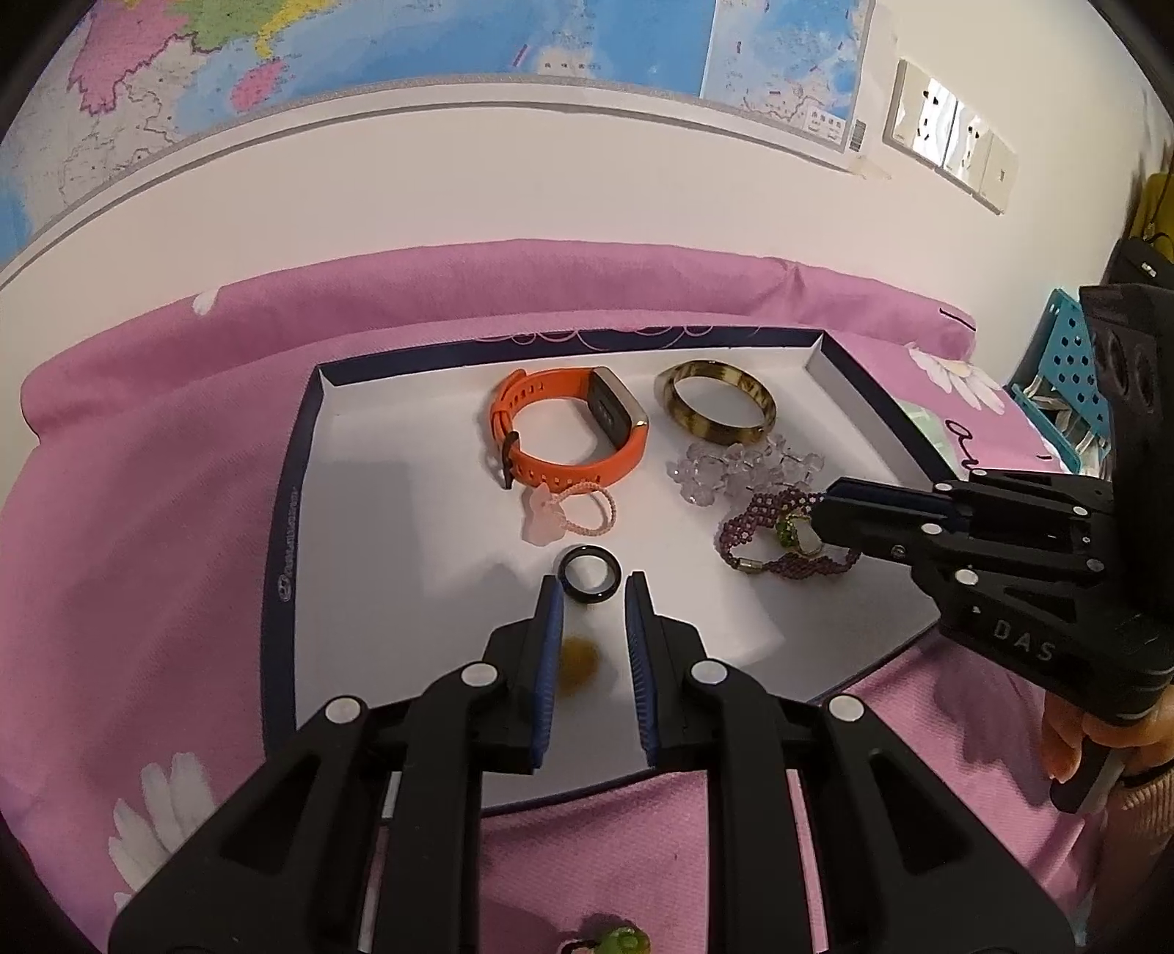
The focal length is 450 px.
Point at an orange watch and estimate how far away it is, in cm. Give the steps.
Position in the image: (617, 412)
Edge pixels: (492, 433), (648, 426)
Apparent size = √((648 − 492)² + (433 − 426)²) = 156 px
Real size ≈ 6.3 cm
Distance from the camera = focal length × real size ÷ apparent size = 450 × 6.3 ÷ 156 = 18.2 cm
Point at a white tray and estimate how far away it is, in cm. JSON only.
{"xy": [409, 555], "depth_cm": 15.2}
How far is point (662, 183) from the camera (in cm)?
25.6
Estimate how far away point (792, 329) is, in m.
0.249
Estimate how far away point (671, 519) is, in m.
0.178
